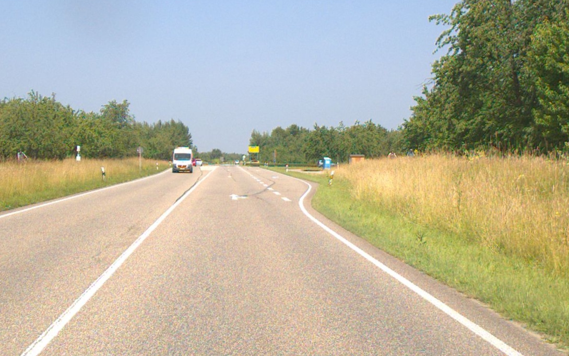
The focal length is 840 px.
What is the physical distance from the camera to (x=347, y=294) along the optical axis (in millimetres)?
9953

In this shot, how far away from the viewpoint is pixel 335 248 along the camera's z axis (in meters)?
15.1

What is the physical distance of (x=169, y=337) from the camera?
7.34 m

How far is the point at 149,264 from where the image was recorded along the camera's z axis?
12.1 meters

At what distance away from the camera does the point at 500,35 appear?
48413 millimetres

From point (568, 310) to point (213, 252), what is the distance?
7.08 metres

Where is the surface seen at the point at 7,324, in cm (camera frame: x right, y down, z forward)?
(-255, 128, 765)

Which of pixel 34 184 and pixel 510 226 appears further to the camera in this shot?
pixel 34 184

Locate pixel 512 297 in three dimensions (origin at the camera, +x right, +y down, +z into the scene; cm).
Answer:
(246, 123, 927)

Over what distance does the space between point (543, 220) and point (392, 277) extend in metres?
4.59

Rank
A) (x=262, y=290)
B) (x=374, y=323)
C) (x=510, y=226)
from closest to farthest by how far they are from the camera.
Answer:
(x=374, y=323) < (x=262, y=290) < (x=510, y=226)

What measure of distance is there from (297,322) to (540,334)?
2.22 meters

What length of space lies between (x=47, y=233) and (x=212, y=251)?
430cm

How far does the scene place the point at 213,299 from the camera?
30.6 feet

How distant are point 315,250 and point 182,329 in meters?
7.06

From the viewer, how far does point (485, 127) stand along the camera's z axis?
2293 inches

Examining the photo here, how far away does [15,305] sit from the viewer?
28.5 feet

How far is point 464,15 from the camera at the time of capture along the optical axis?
143 feet

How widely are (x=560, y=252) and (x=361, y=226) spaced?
20.6 feet

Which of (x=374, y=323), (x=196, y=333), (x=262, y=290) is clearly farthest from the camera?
(x=262, y=290)

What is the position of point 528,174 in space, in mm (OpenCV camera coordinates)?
(5692, -77, 20029)

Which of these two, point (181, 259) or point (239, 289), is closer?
point (239, 289)
